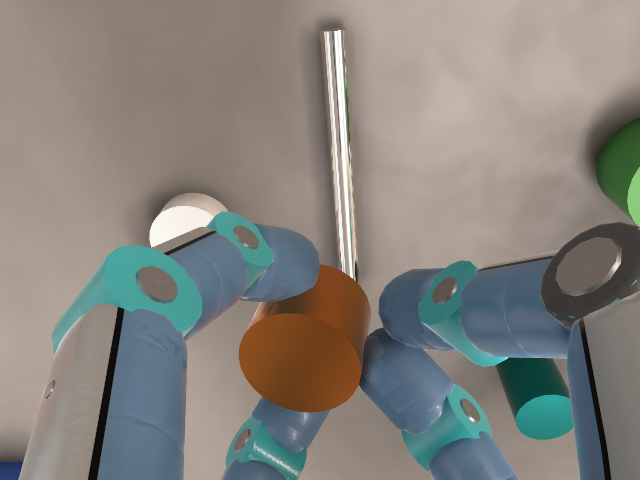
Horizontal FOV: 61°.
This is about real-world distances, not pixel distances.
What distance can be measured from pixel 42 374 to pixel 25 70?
16.1 cm

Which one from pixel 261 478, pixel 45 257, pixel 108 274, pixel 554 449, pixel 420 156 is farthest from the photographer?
pixel 554 449

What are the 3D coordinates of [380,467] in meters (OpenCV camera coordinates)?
(0.035, 0.130, 0.308)

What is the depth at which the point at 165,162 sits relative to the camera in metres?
0.23

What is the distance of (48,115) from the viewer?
221mm

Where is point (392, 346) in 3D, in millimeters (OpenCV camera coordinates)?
(15, 22, 111)

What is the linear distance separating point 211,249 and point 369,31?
142 millimetres

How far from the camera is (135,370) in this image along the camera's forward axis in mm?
59

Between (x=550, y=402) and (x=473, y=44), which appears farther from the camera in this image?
(x=550, y=402)

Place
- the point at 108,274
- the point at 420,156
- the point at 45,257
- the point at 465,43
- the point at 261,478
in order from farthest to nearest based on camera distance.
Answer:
the point at 45,257 > the point at 420,156 > the point at 465,43 > the point at 261,478 > the point at 108,274

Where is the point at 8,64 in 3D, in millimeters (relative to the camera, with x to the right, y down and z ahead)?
(-123, -69, 212)

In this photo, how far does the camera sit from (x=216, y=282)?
0.08 metres

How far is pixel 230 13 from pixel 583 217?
0.17m

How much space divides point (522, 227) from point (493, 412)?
0.11 meters

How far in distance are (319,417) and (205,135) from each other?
13.7cm

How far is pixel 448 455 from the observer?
10.6cm

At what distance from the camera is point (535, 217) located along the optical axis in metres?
0.23

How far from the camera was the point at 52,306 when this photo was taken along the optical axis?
26.6 centimetres

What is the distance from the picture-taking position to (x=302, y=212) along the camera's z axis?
236 mm

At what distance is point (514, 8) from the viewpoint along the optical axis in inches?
7.64

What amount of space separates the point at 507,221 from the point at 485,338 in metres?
0.16

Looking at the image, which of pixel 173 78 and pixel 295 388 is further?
pixel 173 78

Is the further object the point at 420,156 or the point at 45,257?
the point at 45,257
